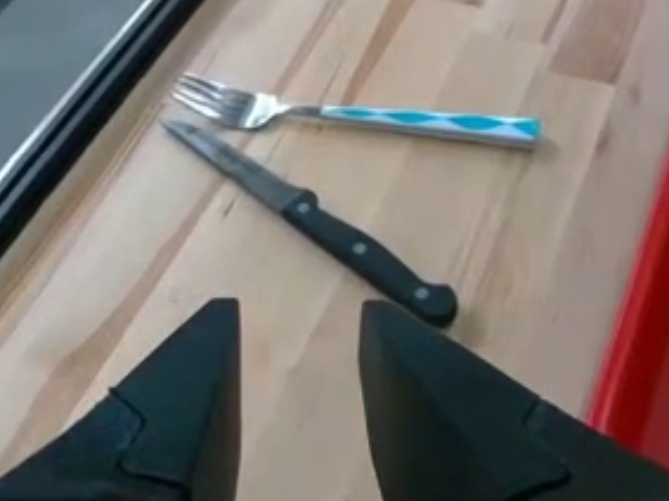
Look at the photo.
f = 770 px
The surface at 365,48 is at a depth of 48.1cm.
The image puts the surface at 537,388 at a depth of 34.9cm.
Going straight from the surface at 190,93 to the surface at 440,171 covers 16.7cm.
